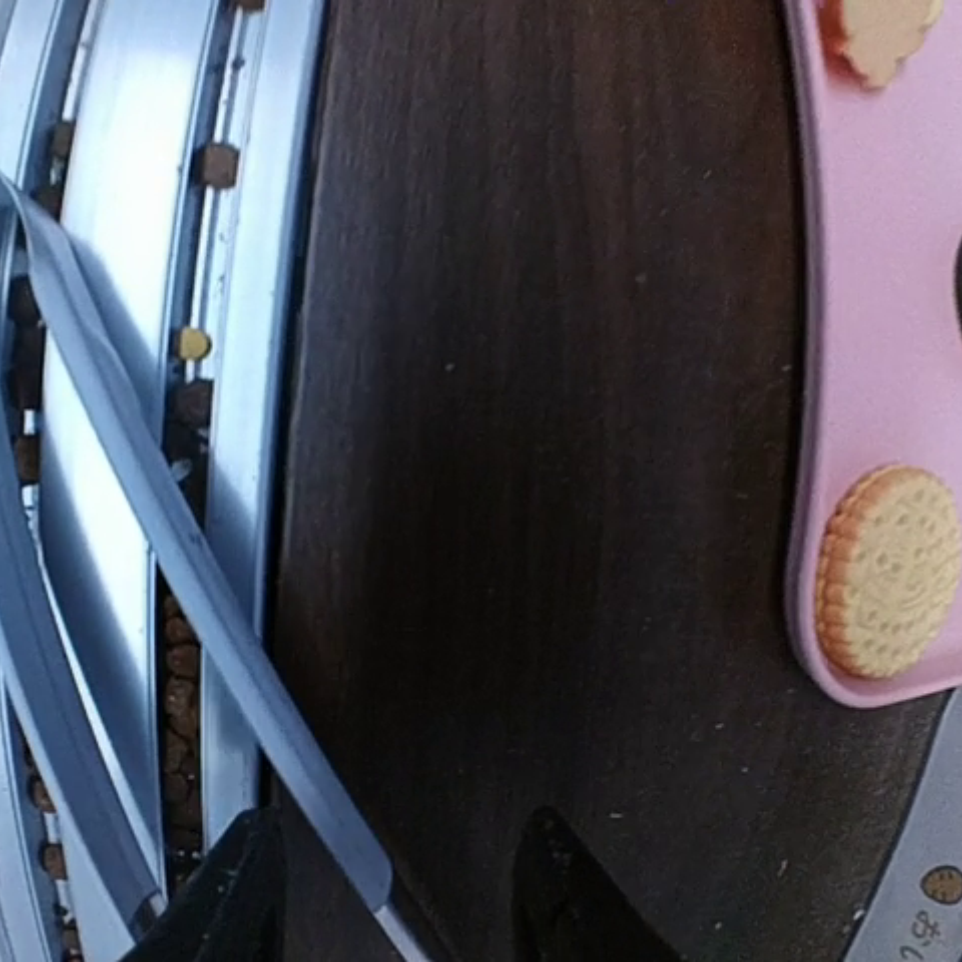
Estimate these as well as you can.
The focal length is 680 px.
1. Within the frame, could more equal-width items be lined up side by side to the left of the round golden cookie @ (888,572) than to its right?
yes
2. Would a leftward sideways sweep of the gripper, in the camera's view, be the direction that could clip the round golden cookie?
no
